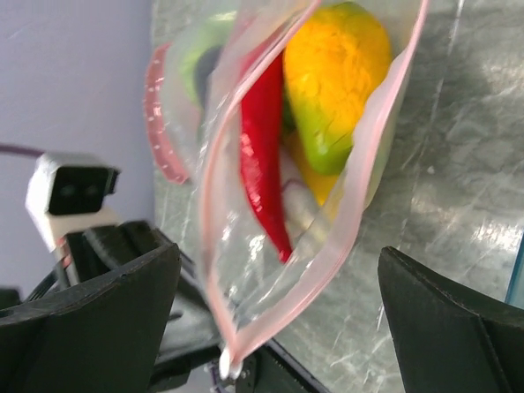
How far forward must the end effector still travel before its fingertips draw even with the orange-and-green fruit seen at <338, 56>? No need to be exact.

About 10cm.

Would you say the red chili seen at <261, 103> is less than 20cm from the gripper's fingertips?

Yes.

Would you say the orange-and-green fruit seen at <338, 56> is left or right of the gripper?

Right.

